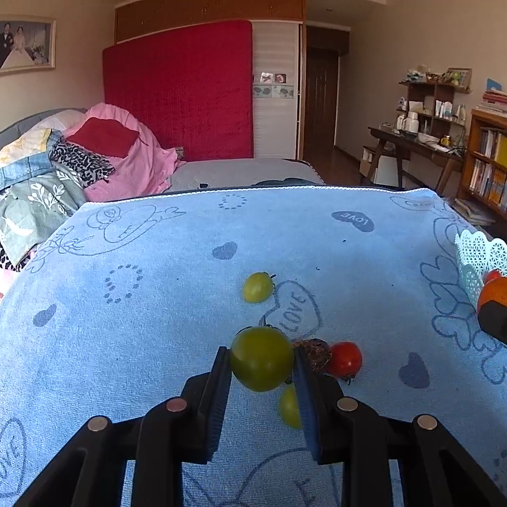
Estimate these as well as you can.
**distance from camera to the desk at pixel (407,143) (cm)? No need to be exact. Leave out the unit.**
160

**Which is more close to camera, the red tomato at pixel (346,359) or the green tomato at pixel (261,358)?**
green tomato

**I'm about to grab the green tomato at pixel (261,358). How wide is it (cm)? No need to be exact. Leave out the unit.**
3

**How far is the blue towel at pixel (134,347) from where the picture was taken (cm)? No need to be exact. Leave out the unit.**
21

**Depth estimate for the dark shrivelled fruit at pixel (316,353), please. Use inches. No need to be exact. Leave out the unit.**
7

